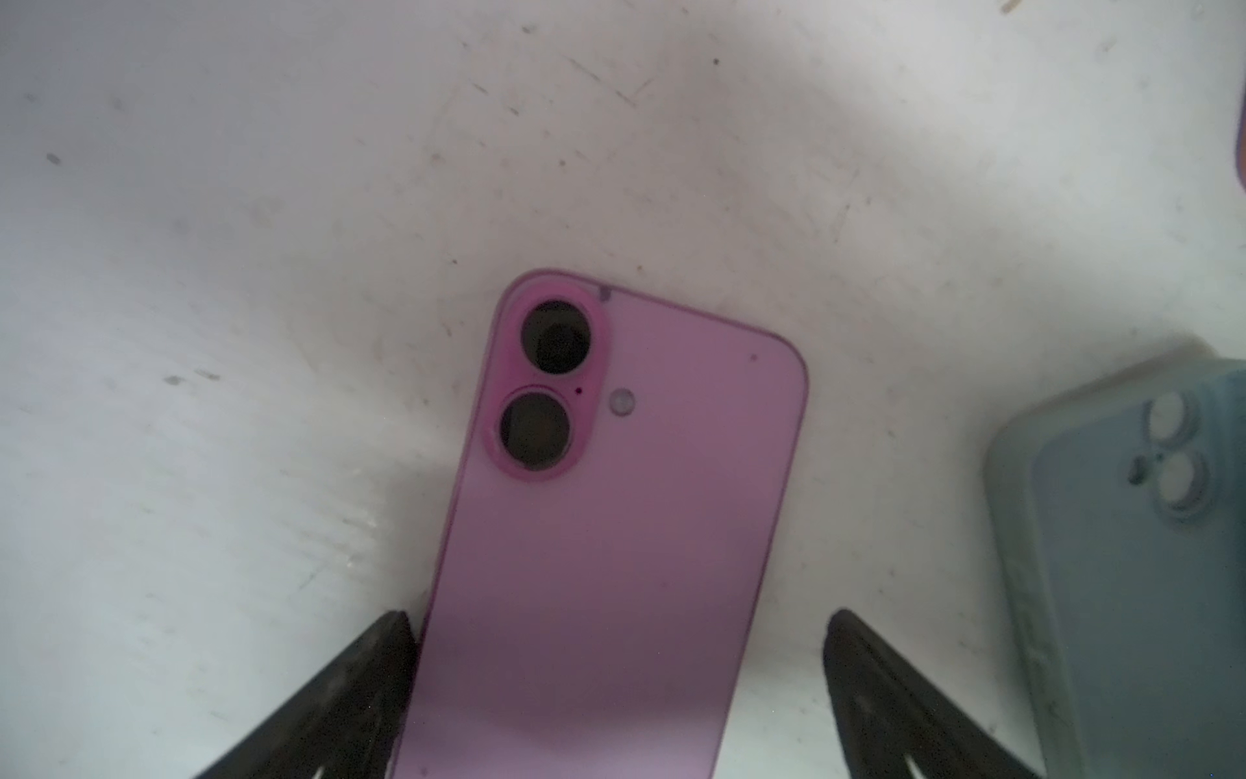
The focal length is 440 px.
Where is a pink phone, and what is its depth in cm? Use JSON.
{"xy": [607, 539], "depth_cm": 9.7}
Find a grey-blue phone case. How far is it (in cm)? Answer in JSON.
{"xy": [1133, 573], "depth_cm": 12.1}
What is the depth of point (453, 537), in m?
0.092
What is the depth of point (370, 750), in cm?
8.0
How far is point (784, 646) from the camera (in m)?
0.109
